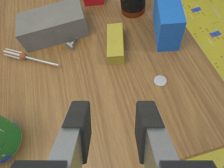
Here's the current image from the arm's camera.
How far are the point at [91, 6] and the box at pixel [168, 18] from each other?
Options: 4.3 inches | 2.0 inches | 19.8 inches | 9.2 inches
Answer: 9.2 inches
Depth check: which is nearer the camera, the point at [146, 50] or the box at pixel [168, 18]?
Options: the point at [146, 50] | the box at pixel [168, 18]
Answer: the box at pixel [168, 18]
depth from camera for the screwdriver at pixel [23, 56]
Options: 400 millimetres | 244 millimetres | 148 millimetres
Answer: 400 millimetres
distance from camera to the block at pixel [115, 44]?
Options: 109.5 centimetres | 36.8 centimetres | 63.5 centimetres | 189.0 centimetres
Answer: 36.8 centimetres
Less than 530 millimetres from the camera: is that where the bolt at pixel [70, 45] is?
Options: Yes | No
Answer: Yes
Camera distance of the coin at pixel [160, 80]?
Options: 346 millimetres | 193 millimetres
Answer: 346 millimetres
